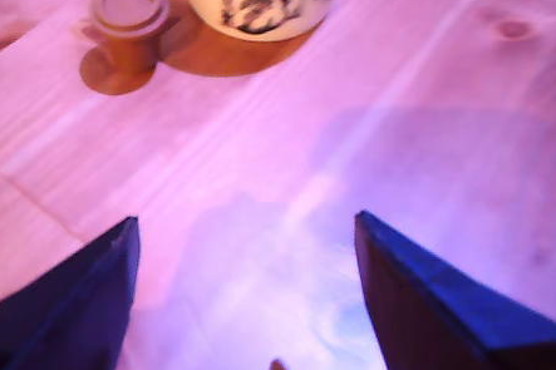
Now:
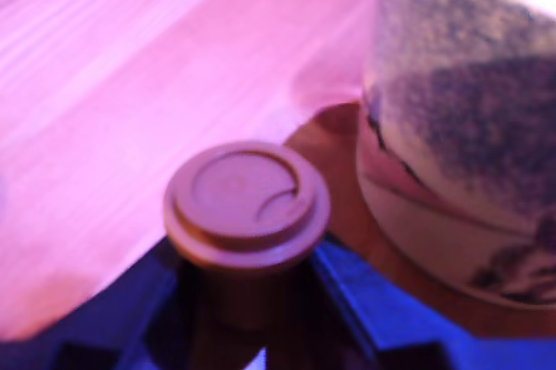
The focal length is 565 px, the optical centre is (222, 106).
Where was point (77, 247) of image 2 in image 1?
[29, 8]
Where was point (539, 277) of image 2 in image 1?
[243, 10]
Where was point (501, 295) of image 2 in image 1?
[236, 28]
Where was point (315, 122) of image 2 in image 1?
out of view
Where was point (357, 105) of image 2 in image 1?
out of view
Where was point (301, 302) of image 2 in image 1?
on the gripper
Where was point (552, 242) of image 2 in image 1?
out of view
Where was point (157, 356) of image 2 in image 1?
on the gripper
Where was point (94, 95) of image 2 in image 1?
out of view
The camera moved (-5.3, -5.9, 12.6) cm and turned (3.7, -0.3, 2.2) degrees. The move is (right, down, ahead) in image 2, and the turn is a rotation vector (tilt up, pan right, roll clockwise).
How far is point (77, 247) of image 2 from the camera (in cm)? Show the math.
Match in image 1: (29, 8)
Lens distortion: small
With the camera's turn undone = (29, 8) rotated by (-3.7, 0.3, -2.2) degrees = (31, 53)
Disparity in y = 53 - 247 = -194 px
Pixels from centre = 53 - 106 = -53 px
Depth = (focal length * move down - pixels from centre * move ahead) / disparity = (565 * (-5.9) - (-53) * 12.6) / (-194) = (-3333.5 - (-667.8)) / (-194) = -2665.7 / (-194) = 13.7 cm
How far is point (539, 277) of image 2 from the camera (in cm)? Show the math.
Match in image 1: (243, 10)
Lens distortion: small
With the camera's turn undone = (243, 10) rotated by (-3.7, 0.3, -2.2) degrees = (243, 46)
Disparity in x = 243 - 539 = -296 px
Pixels from centre = 243 - 222 = 21 px
Depth = (focal length * move right - pixels from centre * move ahead) / disparity = (565 * (-5.3) - 21 * 12.6) / (-296) = (-2994.5 - 264.6) / (-296) = -3259.1 / (-296) = 11.0 cm
